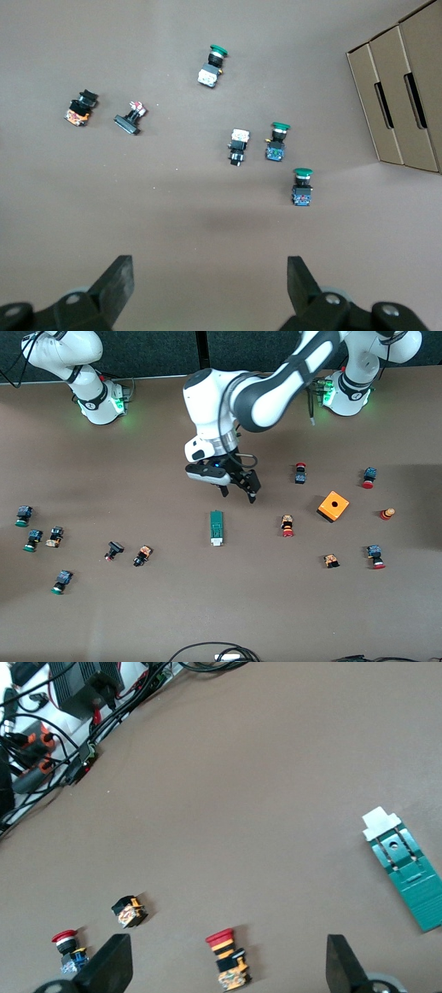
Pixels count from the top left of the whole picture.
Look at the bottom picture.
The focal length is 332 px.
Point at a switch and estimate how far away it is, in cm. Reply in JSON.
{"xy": [409, 871], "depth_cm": 34.6}
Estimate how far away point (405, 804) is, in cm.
38.5
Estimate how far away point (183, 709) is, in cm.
54.6
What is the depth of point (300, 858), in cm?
43.2
